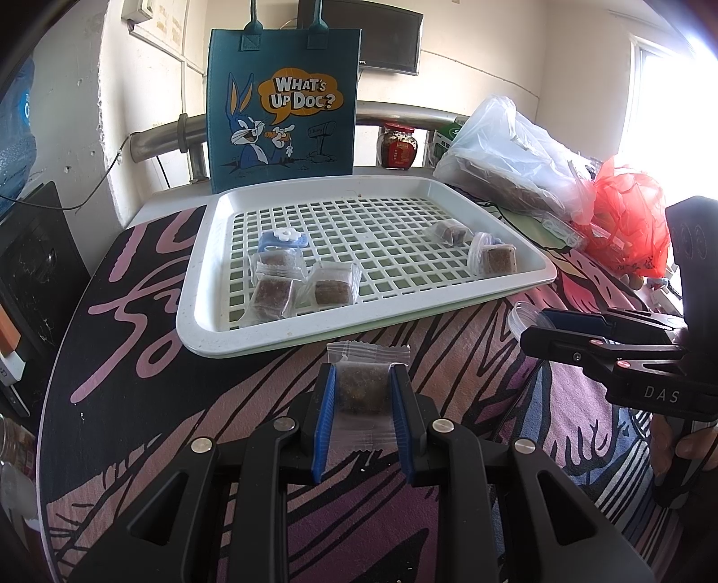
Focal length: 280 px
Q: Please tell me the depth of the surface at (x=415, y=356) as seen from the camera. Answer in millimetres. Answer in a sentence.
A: The depth of the surface at (x=415, y=356) is 177 mm.
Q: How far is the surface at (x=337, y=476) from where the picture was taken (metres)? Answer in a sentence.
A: In this image, the depth of the surface at (x=337, y=476) is roughly 0.116 m.
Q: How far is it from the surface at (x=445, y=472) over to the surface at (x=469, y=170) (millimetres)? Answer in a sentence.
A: distance from the surface at (x=445, y=472) to the surface at (x=469, y=170) is roughly 484 mm
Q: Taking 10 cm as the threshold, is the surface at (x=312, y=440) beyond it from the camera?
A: No
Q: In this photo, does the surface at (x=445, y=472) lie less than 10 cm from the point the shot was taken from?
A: Yes
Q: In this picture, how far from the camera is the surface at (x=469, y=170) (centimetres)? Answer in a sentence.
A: From the lens, the surface at (x=469, y=170) is about 42.2 cm away.
